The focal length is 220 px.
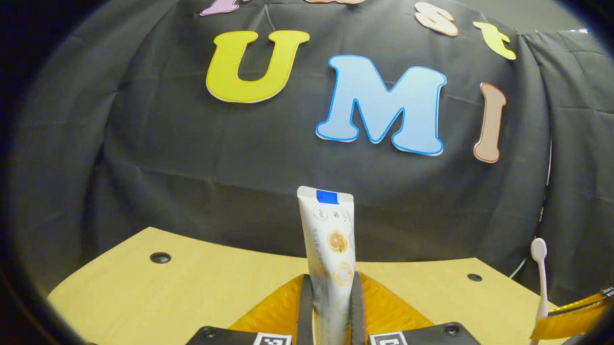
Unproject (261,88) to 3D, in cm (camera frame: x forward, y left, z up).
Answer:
(57.4, 13.6, 27.7)

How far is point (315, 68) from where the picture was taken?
56.9 cm

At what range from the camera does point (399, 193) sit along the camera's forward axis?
57.6 cm

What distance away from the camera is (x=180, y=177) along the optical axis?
0.61 meters

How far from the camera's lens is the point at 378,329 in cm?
6.3

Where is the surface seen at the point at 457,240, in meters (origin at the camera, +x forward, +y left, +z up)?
(0.570, -0.506, -0.257)

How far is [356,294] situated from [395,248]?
0.58 metres

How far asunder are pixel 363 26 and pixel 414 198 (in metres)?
0.66

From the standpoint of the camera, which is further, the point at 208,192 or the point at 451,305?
the point at 208,192

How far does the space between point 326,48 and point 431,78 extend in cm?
34.4

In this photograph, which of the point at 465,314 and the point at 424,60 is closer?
the point at 465,314

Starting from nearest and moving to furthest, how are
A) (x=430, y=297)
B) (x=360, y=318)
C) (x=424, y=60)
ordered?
(x=360, y=318) < (x=430, y=297) < (x=424, y=60)

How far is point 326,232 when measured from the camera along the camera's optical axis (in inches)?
4.39

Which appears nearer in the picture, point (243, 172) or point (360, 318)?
point (360, 318)

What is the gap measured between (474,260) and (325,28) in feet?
3.55

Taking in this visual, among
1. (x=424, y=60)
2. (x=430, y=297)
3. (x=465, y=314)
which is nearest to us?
(x=465, y=314)

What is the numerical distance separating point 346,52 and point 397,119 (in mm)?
285

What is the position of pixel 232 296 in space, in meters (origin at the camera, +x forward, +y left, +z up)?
(0.349, 0.159, -0.276)

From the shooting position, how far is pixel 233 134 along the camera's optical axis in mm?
593

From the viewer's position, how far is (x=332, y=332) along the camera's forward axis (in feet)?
0.29

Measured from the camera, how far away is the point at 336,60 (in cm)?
56.1

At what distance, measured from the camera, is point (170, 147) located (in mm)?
603

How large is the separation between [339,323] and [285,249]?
1.785 ft
